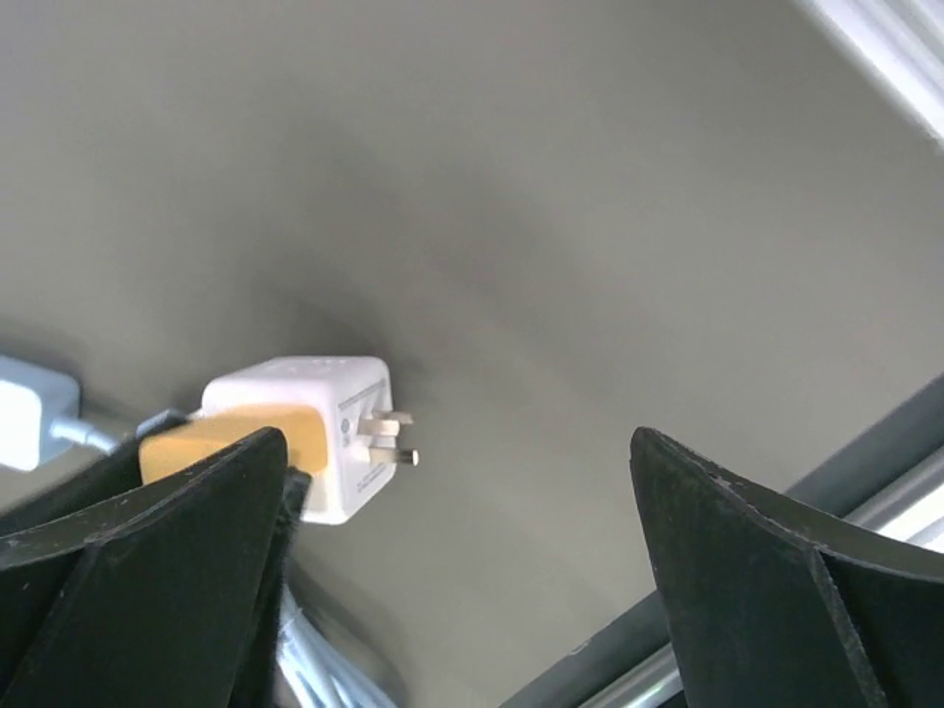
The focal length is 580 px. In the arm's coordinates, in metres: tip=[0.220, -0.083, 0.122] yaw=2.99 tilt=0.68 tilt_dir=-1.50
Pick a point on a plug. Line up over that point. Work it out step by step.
Plug: at (345, 387)
Spot straight below the gripper: (506, 351)
Error right in the image: about -0.058 m
Error up in the image: about -0.007 m
Image right, in the arm's axes = (cos(yaw), sin(yaw)) = (cos(2.99), sin(2.99)) = (-0.989, 0.151)
Image up, in the arm's axes = (-sin(yaw), cos(yaw)) = (-0.151, -0.989)
Move = error right * image right + error up * image up = -0.058 * (-0.989, 0.151) + (-0.007) * (-0.151, -0.989) = (0.058, -0.002) m
Goal = tip + move = (0.220, -0.083) + (0.058, -0.002) = (0.278, -0.085) m
Distance to move = sqrt(0.058^2 + (-0.002)^2) = 0.058 m
Lined up already (within 0.02 m)? 0.058 >= 0.02, so no
